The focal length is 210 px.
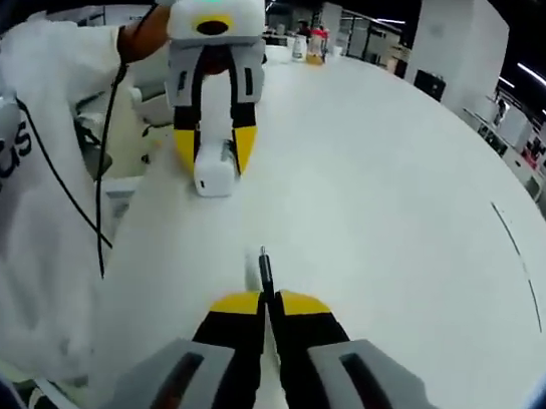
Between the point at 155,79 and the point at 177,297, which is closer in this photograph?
the point at 177,297

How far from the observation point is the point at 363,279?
150mm

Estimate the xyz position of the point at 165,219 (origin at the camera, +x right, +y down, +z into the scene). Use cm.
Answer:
(-9.5, 1.3, 17.1)

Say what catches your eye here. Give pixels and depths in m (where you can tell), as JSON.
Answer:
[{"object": "glossy white table", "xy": [388, 186], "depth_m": 0.232}, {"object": "thin black cable plug", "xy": [265, 270]}]

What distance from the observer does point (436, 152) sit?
33.4 cm

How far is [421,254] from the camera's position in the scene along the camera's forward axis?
0.168 m

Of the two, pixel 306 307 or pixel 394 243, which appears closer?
pixel 306 307

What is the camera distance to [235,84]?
0.173 m

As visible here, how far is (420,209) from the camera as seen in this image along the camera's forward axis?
0.694 ft

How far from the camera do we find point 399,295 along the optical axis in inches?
5.50

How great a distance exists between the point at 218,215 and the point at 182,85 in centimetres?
12.6

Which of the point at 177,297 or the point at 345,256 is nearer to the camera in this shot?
the point at 177,297

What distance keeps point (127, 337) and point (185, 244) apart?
0.089 meters

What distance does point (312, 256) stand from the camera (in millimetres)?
162

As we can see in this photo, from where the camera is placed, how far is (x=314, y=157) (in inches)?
9.98

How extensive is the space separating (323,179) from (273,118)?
15.4 cm

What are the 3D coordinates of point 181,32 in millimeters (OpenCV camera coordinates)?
(-70, -132, 111)

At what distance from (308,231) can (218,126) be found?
20.5 centimetres
